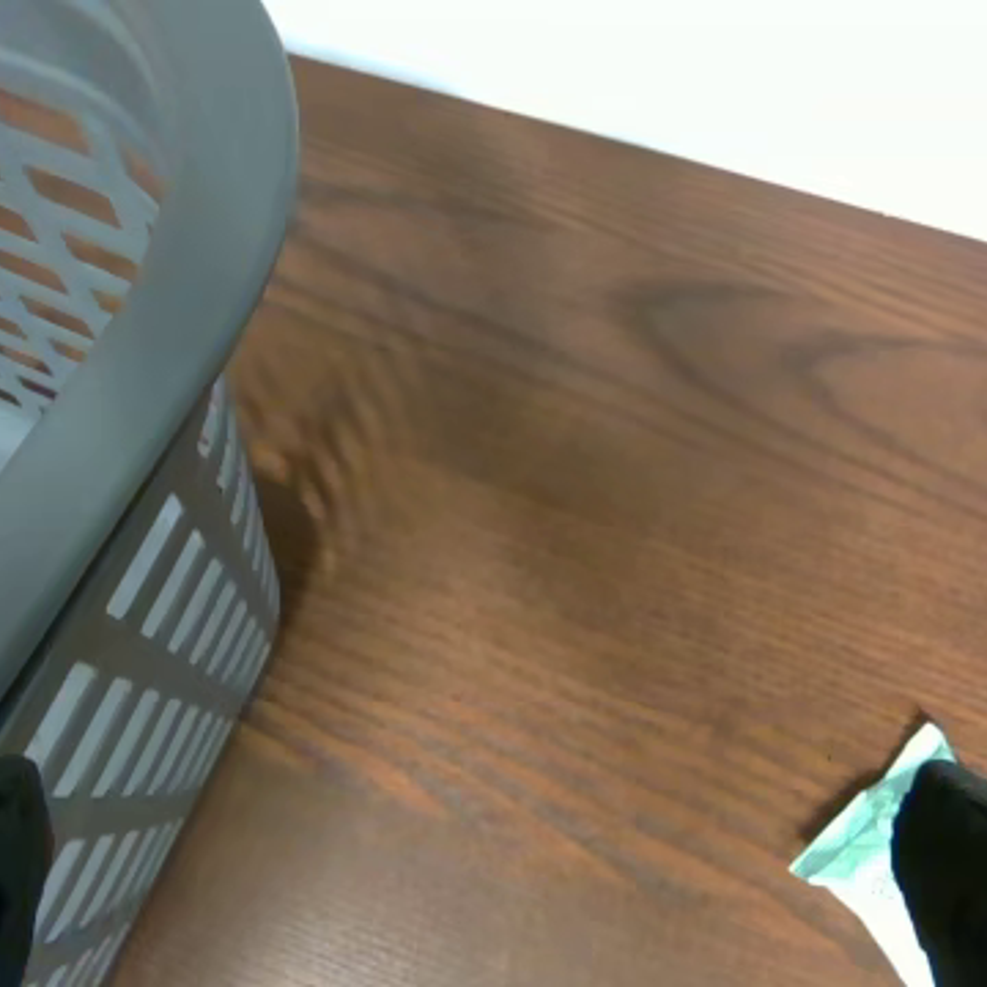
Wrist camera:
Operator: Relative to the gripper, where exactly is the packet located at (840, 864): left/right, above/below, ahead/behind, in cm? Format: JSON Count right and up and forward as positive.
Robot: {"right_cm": 15.1, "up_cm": -21.6, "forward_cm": 18.2}
